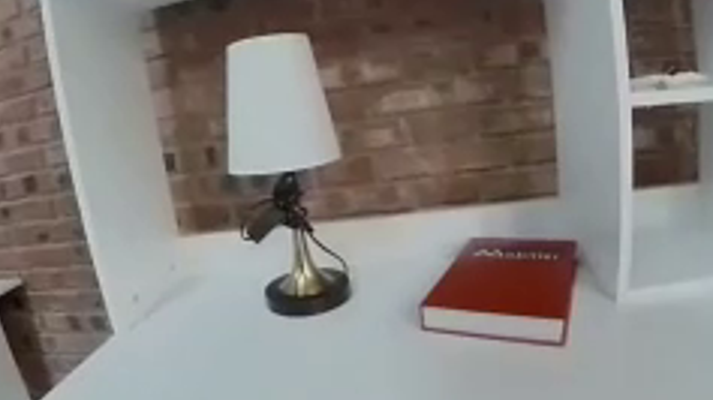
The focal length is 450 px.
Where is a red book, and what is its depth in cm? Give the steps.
Position in the image: (503, 287)
Endpoints: (437, 280), (569, 295)
Size in the image = sqrt((569 - 437)^2 + (295 - 280)^2) = 133 px
Actual size ≈ 16.6 cm
Distance from the camera = focal length * actual size / size in the image = 450 * 16.6 / 133 = 56.2 cm
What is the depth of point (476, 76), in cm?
76.1
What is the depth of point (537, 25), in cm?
72.3
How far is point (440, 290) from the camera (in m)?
0.562
